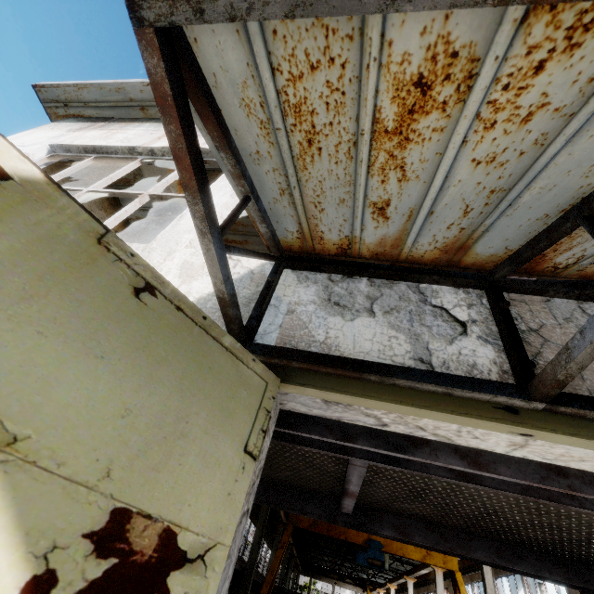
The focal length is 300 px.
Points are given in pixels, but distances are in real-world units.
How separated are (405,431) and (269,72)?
1.73 m

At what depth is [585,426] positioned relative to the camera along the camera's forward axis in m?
1.33

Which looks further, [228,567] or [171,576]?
[228,567]

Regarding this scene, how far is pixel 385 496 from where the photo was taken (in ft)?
9.08

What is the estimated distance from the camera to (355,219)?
1646mm

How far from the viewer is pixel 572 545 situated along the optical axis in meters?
2.54

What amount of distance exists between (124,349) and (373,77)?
1.15m

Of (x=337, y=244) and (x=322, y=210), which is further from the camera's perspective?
(x=337, y=244)

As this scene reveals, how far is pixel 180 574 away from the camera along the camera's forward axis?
91 centimetres

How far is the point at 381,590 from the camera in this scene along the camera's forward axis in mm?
42156

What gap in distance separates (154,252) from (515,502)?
3428 millimetres

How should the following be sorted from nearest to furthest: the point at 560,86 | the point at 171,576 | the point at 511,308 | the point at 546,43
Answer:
1. the point at 546,43
2. the point at 560,86
3. the point at 171,576
4. the point at 511,308

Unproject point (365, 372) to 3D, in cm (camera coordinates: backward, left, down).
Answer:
(-150, -34, 38)

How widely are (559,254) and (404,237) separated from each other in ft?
2.73

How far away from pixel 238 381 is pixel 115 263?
0.68 meters

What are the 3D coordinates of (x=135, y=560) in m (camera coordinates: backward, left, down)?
(-0.83, 0.45, 0.74)

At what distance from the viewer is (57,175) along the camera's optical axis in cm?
449

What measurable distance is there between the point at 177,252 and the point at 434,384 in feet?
7.04

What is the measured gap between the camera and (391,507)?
296cm

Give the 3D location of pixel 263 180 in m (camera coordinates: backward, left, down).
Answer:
(-1.45, 0.17, -0.57)

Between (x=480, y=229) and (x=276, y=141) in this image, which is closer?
(x=276, y=141)

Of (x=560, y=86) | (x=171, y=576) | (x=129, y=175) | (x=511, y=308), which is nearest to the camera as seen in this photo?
(x=560, y=86)

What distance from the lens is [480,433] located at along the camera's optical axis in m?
1.47
